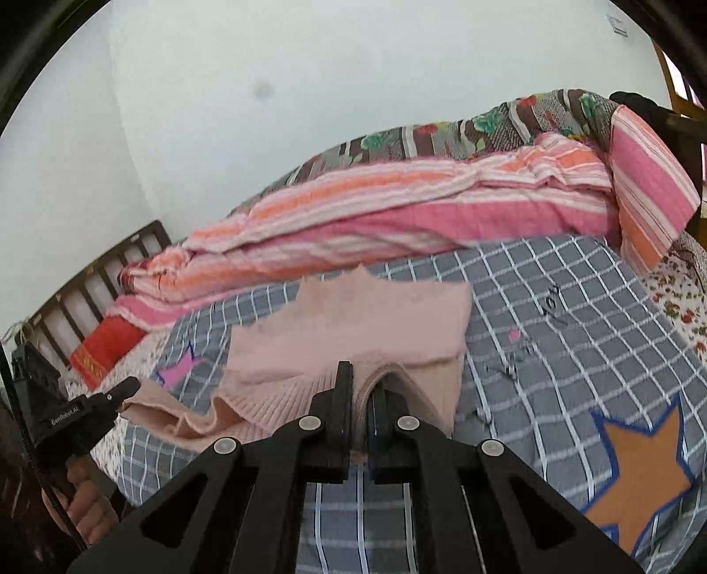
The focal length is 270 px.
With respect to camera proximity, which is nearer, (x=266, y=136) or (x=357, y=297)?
(x=357, y=297)

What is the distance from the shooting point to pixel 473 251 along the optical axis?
0.436m

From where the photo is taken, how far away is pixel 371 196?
1.613 feet

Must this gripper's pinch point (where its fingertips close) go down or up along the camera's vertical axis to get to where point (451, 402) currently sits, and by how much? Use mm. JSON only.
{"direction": "down", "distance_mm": 65}

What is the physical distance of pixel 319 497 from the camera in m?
0.209

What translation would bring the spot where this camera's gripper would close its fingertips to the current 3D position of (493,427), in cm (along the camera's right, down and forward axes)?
(12.3, 8.0, 8.1)

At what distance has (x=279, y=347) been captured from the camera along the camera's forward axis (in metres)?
0.419

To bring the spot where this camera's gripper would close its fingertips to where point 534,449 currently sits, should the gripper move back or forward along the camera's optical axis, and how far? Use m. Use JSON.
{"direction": "forward", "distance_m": 0.041}

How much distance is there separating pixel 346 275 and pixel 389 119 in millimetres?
441

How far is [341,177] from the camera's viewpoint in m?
0.545

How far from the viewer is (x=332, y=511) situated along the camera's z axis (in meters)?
0.195

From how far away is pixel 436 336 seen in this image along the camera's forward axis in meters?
0.330

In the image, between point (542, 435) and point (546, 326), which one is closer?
point (542, 435)

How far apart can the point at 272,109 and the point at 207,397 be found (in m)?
0.815

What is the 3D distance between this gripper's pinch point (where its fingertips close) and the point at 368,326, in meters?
0.270

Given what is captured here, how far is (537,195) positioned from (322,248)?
1.425 feet

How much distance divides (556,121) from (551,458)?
0.589m

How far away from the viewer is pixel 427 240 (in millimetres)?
484

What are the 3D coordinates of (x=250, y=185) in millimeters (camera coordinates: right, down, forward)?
(-386, -412, 854)

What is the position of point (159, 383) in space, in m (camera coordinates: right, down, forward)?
(-0.428, 0.177, 0.452)

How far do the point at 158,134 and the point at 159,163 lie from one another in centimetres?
14.7

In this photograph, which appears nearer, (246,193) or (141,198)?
(246,193)

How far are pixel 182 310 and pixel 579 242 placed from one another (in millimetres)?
1031

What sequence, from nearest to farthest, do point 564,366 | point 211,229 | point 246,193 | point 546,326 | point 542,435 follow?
point 542,435
point 564,366
point 546,326
point 211,229
point 246,193

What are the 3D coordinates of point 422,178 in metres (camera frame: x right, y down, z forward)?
(0.124, -0.238, 0.481)

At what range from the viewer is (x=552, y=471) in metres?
0.147

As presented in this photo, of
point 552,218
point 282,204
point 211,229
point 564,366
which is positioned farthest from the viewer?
point 211,229
